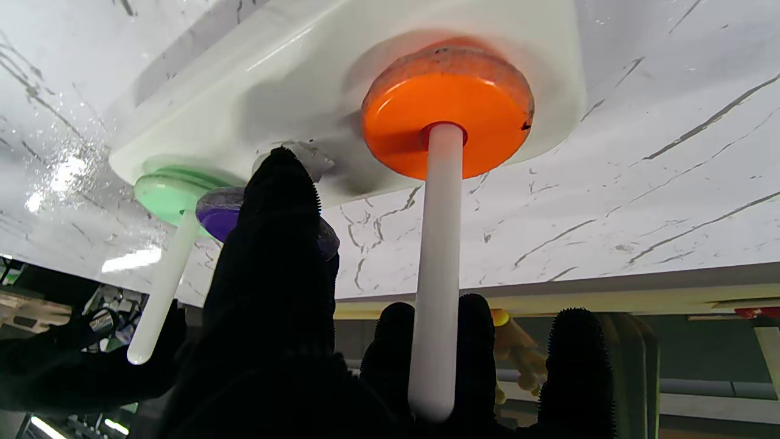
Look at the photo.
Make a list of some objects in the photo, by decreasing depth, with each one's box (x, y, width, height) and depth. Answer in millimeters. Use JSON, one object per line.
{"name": "white plastic tray", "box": [110, 0, 475, 207], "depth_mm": 102}
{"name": "orange toy lollipop", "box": [362, 45, 172, 377], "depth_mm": 96}

